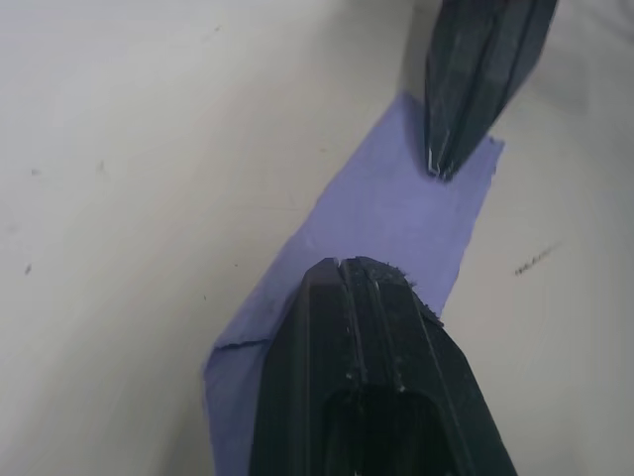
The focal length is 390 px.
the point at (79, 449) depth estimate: 3 inches
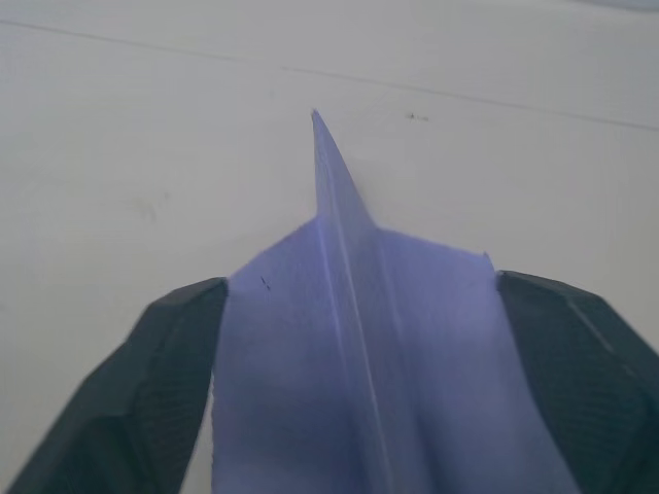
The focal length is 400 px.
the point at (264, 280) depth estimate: 5 inches
